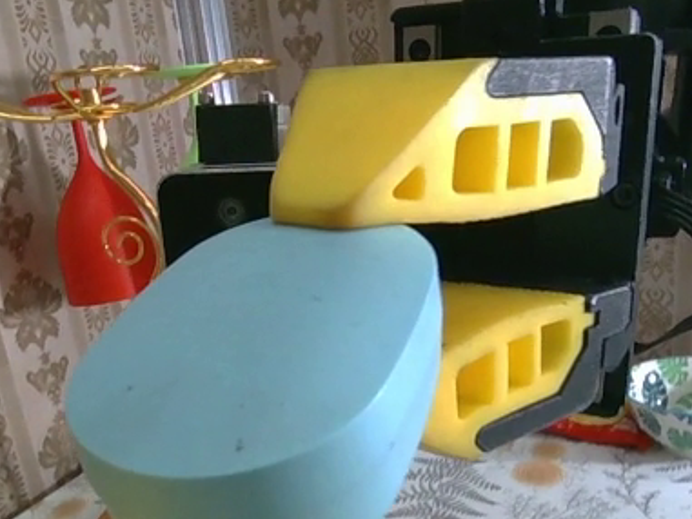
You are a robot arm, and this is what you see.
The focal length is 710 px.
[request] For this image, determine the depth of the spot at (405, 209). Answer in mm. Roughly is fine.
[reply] 106 mm.
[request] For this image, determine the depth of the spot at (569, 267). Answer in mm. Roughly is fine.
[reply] 164 mm.
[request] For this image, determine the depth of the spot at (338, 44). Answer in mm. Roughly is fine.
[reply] 765 mm.
